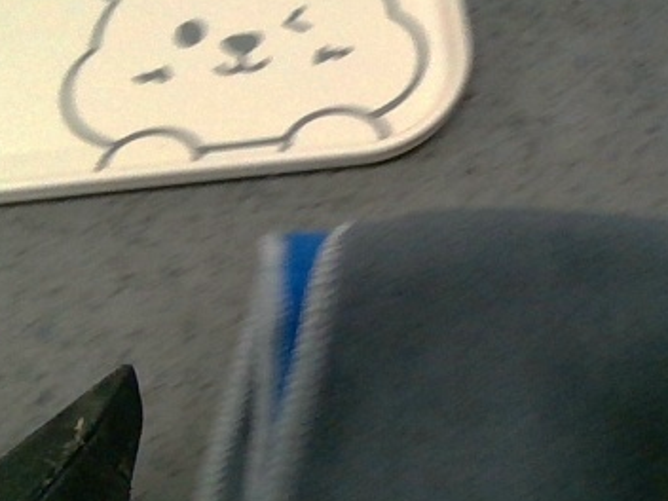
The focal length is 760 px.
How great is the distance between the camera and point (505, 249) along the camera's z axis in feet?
0.601

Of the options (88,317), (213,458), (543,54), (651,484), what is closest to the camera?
(651,484)

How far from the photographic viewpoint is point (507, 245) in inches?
7.23

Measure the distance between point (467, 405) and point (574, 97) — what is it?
0.106 meters

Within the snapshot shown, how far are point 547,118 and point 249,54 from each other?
3.79 inches

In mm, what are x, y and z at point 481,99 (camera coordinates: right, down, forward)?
(45, -46, 228)

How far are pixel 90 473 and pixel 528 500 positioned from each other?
10.8cm

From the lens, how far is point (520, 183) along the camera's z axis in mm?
214

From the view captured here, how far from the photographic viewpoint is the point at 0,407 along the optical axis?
0.670 feet

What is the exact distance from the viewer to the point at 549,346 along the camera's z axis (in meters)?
0.175

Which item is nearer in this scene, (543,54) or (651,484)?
(651,484)

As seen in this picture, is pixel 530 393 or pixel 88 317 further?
pixel 88 317

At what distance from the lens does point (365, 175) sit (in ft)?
0.724

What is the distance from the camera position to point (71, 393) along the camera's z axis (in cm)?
20.3

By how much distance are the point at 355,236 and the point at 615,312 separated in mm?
65

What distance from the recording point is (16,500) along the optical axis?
0.077m

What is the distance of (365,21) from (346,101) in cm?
3.3

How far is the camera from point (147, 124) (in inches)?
9.25

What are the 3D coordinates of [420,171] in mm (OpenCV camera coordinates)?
(25, -23, 219)

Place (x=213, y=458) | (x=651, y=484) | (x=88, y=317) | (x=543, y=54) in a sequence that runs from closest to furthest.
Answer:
(x=651, y=484)
(x=213, y=458)
(x=88, y=317)
(x=543, y=54)

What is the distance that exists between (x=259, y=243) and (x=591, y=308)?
92 millimetres

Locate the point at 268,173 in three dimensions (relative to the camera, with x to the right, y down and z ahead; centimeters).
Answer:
(-1.9, -2.3, 22.2)

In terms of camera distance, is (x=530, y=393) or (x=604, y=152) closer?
(x=530, y=393)
